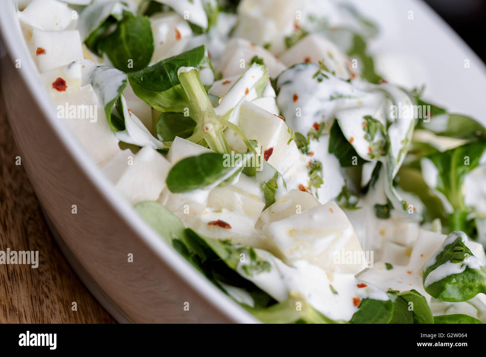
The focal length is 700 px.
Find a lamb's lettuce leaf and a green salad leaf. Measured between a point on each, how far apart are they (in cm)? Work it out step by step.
Lamb's lettuce leaf: pixel (169, 82), depth ≈ 15.9 cm
Green salad leaf: pixel (168, 71), depth ≈ 16.0 cm
Difference across the image ≈ 0.3 cm
Depth difference = 16.0 - 15.9 = 0.1 cm
Straight-line distance = √(difference across the image² + depth difference²) = √(0.3² + 0.1²) = 0.3 cm
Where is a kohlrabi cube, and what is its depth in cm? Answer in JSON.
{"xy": [317, 240], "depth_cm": 14.7}
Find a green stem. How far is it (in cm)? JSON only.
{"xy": [240, 134], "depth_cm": 15.3}
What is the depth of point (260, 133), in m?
0.160
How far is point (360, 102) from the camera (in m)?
0.191
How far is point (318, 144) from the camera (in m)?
0.185
